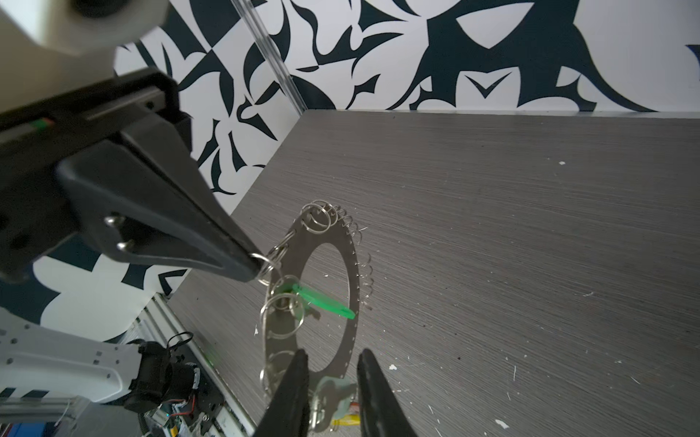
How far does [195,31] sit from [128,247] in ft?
2.366

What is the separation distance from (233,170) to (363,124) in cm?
42.9

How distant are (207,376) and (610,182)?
76.2 centimetres

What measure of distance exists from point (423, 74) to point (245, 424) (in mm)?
760

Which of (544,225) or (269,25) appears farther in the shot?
(269,25)

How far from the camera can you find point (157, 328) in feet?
2.043

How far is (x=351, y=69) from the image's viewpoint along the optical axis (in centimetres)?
67.5

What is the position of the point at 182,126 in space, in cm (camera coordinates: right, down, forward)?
(-9.2, -5.3, 14.7)

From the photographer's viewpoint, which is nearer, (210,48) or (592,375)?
(592,375)

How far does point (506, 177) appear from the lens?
44.3 centimetres

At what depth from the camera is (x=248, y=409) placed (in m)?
0.425

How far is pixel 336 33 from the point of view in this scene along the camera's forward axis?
61.7 centimetres

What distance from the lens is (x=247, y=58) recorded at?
2.399 ft

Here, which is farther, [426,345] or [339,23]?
[339,23]

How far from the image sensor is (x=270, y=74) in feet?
2.618

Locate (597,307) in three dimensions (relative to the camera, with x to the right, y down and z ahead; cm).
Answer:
(33.1, 10.2, 30.9)

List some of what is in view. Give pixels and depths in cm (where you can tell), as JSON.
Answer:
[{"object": "dark grey wood-grain bench", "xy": [492, 227], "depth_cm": 40.9}, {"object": "flat grey ring-shaped metal keyring", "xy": [333, 236]}]

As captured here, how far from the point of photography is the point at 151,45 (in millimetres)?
560
